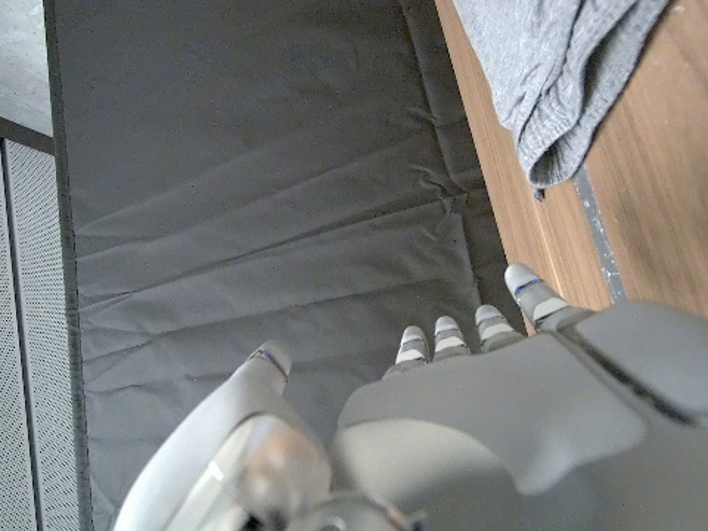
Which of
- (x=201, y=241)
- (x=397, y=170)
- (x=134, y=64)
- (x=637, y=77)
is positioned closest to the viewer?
(x=637, y=77)

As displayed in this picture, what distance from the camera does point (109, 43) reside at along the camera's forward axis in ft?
2.350

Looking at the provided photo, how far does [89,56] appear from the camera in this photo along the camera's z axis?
0.729m

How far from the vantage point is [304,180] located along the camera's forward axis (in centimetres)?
55.5

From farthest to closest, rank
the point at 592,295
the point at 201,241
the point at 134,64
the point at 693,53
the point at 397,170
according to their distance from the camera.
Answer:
the point at 134,64
the point at 201,241
the point at 397,170
the point at 592,295
the point at 693,53

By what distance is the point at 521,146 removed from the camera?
24.3 centimetres

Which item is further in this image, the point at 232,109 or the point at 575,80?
the point at 232,109

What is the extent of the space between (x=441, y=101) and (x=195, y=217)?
462 millimetres

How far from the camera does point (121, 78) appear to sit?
2.278ft

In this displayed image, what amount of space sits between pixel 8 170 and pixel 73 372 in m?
1.225

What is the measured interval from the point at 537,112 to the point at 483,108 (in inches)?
8.39

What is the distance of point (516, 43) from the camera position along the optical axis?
235mm

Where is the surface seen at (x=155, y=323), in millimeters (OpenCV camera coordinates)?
(-374, 102, 608)

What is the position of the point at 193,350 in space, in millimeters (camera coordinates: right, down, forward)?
(-289, 142, 581)

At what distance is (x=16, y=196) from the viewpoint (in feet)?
4.418

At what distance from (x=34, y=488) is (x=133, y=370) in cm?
117.1

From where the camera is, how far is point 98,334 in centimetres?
63.9

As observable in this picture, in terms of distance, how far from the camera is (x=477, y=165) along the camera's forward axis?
0.499m

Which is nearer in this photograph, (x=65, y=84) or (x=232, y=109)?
(x=232, y=109)

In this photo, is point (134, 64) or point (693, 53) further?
point (134, 64)

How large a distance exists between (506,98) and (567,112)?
0.089m

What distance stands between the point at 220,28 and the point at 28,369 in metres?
1.459

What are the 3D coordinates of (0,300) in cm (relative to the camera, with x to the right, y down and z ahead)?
(-136.7, 12.5, 124.4)
